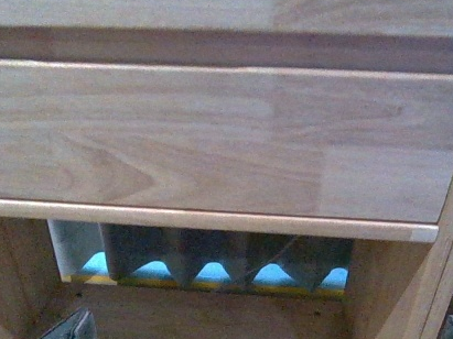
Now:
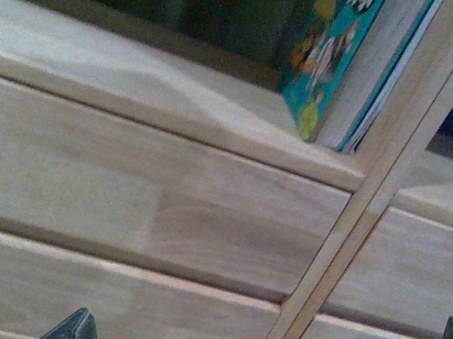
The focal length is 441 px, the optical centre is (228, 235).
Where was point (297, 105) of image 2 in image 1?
hidden
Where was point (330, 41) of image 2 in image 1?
hidden
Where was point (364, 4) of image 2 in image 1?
out of view
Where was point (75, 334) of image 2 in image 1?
on the gripper
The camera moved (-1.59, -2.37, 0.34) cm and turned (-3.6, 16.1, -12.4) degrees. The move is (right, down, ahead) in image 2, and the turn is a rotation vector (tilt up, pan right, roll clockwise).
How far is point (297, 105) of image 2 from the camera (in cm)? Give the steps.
Match in image 1: hidden, so can't triangulate
Depth ≈ 46.0 cm
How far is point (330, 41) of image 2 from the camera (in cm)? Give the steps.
Match in image 1: hidden, so can't triangulate
Depth ≈ 41.5 cm
